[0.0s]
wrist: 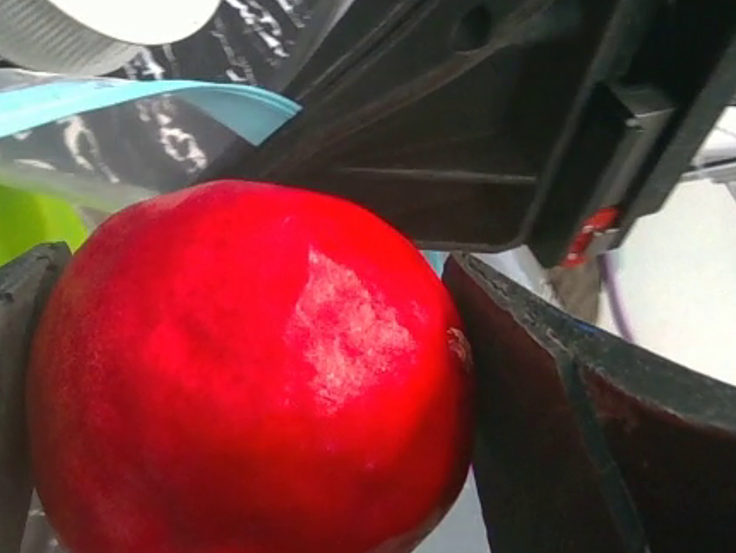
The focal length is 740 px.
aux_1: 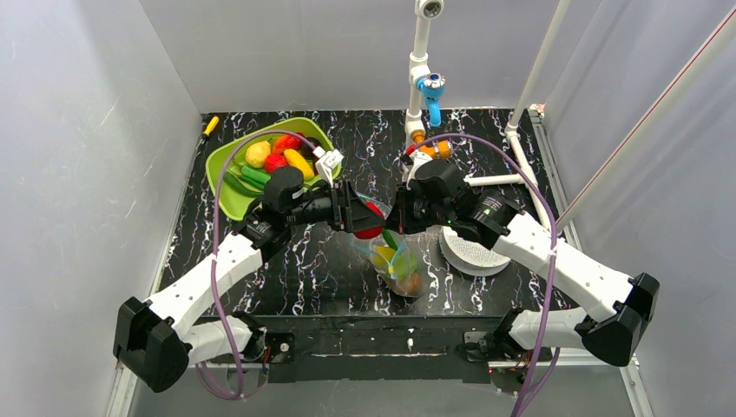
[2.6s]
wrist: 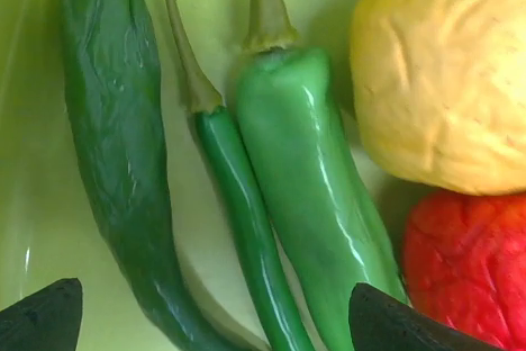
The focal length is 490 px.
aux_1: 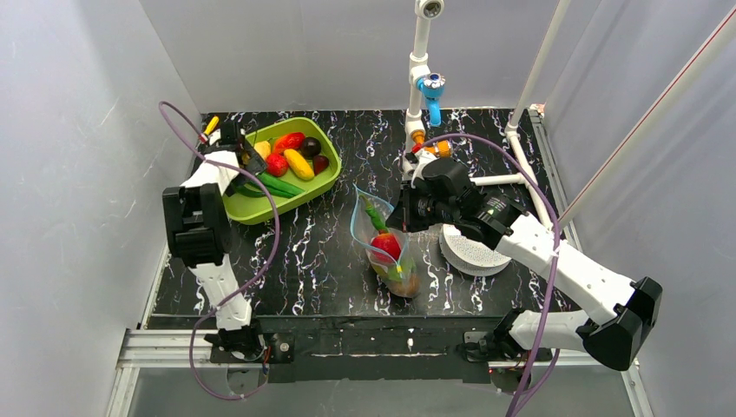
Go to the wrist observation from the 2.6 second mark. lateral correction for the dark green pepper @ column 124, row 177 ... Left by 27 mm.
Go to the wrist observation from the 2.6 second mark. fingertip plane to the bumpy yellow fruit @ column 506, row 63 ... 20 mm.
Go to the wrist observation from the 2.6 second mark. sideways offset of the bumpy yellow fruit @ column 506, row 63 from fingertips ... Right by 68 mm.
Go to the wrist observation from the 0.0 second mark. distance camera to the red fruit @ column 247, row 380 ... 97 mm.
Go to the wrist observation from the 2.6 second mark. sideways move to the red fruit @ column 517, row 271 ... Right by 86 mm.
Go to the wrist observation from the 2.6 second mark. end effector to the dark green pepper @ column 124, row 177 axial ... 25 mm.
